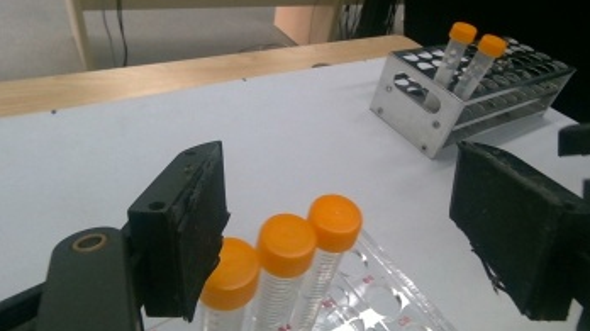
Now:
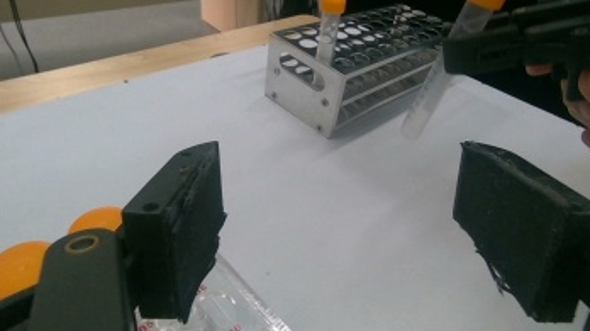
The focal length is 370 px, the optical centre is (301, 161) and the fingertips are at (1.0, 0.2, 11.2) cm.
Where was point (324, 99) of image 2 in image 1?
[436, 121]
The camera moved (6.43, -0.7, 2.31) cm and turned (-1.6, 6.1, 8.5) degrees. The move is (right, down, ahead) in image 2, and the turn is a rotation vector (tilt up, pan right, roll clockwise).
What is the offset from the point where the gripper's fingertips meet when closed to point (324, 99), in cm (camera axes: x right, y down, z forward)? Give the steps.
In image 1: (436, 121)
Lens distortion: small
Corrected for the turn = (436, 121) rotated by (1.6, -6.1, -8.5) degrees = (386, 96)
Parallax in x = 386 − 324 = 62 px
Pixels from centre = 386 − 301 = 85 px
Depth = (focal length × move right − pixels from centre × move ahead) / parallax = (370 × 6.43 − 85 × 2.31) / 62 = (2379.1 − 196.35) / 62 = 2182.75 / 62 = 35.2 cm
Right of the camera = (x − centre x) × depth / focal length = (324 − 301) × 35.2 / 370 = 2.2 cm
Down from the camera = (y − centre y) × depth / focal length = (99 − 161) × 35.2 / 370 = -5.9 cm
From the fingertips = (right, down, depth) − fingertips = (2.2, -5.9, 35.2) − (1.0, 0.2, 11.2) = (1.2, -6.1, 24.0) cm
Between the fingers? no
